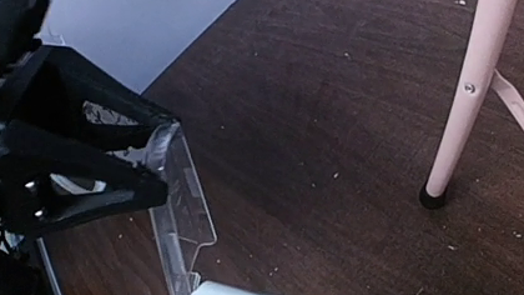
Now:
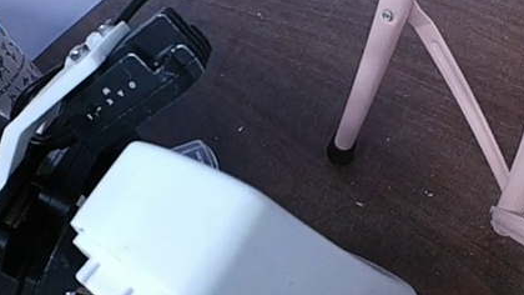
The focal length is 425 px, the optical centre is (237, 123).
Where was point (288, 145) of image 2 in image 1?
[383, 190]
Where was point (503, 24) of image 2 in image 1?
out of view
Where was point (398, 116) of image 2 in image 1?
[487, 156]
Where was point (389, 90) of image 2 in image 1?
[478, 129]
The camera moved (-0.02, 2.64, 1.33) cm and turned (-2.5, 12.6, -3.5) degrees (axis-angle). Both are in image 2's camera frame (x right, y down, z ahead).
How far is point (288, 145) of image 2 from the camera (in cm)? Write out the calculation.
Match in image 1: (383, 190)
Lens distortion: too large to triangulate
Depth: about 32.5 cm
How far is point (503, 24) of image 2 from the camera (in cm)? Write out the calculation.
Match in image 1: out of view, so can't triangulate
Depth: about 32.6 cm
